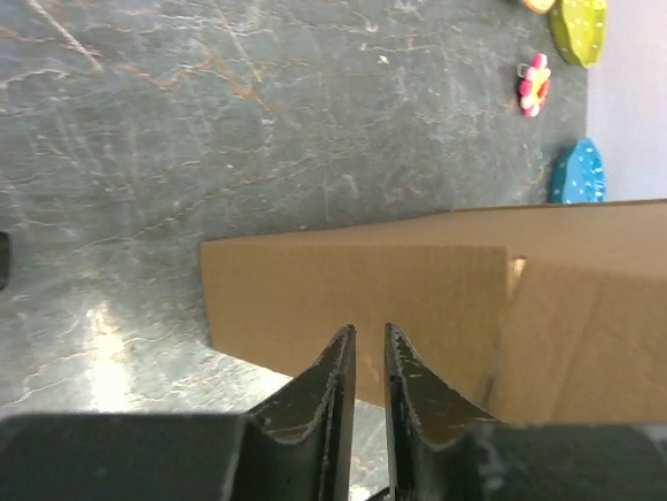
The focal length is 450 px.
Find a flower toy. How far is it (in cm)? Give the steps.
Pixel: (534, 75)
Opposite edges: (533, 60), (536, 115)
Span in pixels = √((536 - 533)² + (115 - 60)²) = 55 px
True span ≈ 6.3 cm
Distance from the camera = focal length · true span / span in pixels = 450 · 6.3 / 55 = 51.5 cm
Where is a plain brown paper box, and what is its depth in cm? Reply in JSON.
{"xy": [613, 328], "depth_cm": 10.6}
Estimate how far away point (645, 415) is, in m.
0.102
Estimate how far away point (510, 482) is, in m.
0.034
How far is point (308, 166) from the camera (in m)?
0.300
